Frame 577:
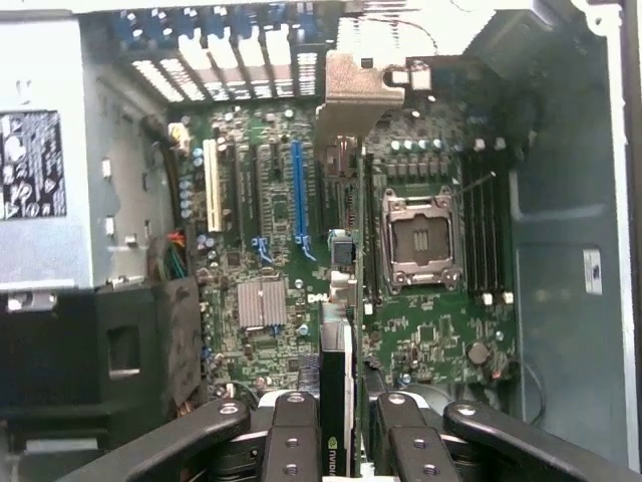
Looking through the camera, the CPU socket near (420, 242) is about 38.4 centimetres away.
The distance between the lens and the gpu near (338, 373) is 12.4 centimetres.
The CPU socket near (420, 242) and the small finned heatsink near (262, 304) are 16.4 centimetres apart.
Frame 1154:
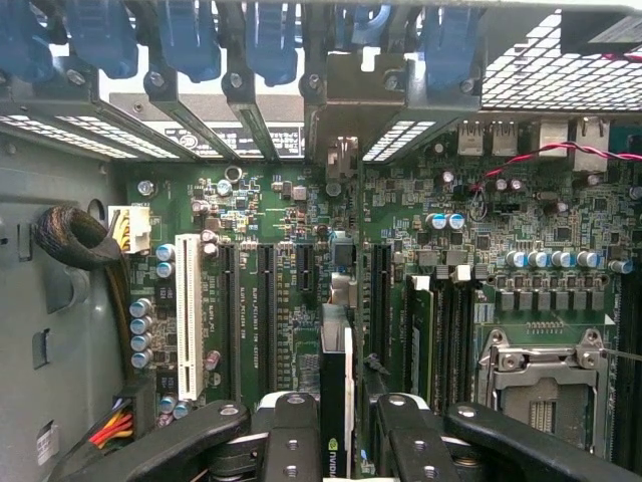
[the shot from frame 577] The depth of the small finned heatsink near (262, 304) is 37.7 centimetres.
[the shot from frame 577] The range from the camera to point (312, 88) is 35.7 centimetres.
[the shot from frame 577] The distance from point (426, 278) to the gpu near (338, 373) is 27.5 centimetres.
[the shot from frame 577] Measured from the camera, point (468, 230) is 38.6 centimetres away.
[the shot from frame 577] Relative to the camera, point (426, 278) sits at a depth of 38.1 centimetres.
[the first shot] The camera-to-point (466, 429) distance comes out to 9.3 centimetres.
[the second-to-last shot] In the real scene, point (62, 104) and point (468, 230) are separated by 34.4 centimetres, point to point.
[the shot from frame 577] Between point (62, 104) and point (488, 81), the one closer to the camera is point (62, 104).
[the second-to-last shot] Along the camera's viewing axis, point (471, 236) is 38.6 centimetres out.
